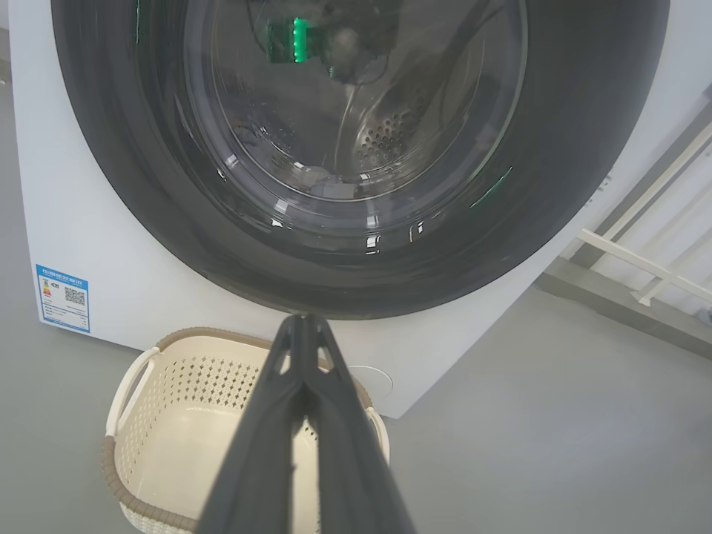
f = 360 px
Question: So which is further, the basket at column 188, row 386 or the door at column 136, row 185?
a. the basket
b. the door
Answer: a

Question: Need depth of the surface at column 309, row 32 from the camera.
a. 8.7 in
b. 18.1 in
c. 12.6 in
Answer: c

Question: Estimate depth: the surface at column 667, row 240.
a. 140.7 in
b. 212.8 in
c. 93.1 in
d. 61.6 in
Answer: d

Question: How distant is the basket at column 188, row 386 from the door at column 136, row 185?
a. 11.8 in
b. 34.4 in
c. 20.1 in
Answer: a

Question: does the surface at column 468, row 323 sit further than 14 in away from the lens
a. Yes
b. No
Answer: a

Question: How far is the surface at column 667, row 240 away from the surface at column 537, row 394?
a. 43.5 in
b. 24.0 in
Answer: a

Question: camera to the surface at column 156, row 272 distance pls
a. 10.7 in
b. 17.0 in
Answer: b

